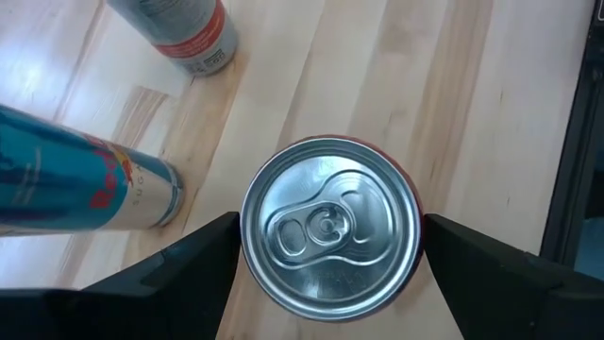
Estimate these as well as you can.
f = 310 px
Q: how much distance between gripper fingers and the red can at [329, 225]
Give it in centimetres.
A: 1.2
